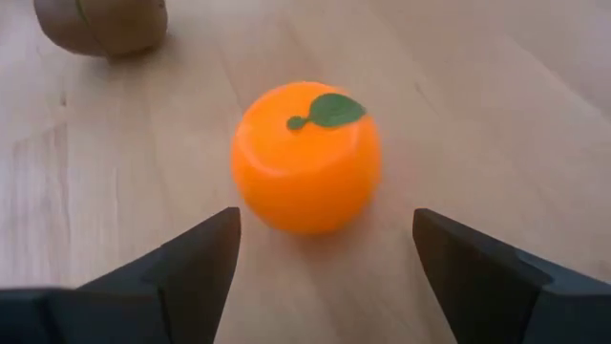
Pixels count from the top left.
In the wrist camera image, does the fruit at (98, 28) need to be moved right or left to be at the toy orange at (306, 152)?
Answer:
Right.
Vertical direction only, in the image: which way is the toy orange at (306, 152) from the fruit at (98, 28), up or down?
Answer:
Down.
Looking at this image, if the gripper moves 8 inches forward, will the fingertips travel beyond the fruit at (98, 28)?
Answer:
Yes.
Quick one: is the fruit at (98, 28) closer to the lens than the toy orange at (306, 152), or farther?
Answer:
Farther.
